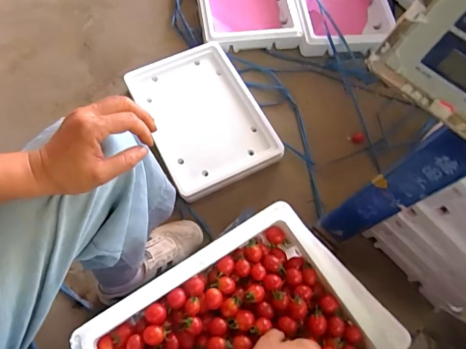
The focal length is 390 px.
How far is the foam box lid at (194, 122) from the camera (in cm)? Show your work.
Endpoints: (175, 54), (237, 181)
Actual span ≈ 34.3 cm
Span in the image = √((237 − 175)² + (181 − 54)²) = 141 px
Depth = focal length × actual span ÷ span in the image = 390 × 34.3 ÷ 141 = 94.9 cm
